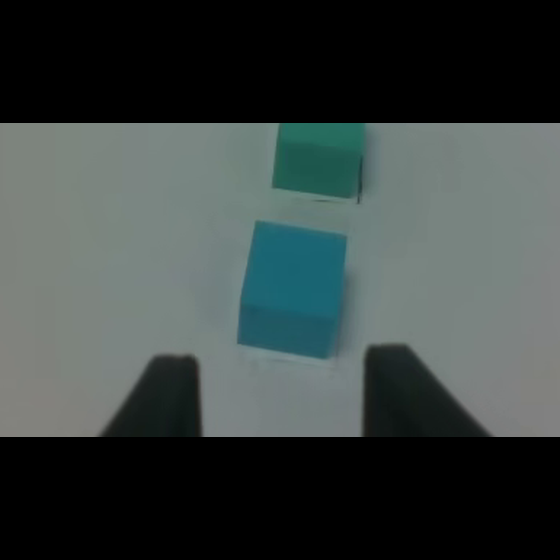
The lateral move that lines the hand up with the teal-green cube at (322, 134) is 4 cm to the right.
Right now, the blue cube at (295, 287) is 24 cm from the gripper tips.
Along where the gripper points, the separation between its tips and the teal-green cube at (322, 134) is 29 cm.
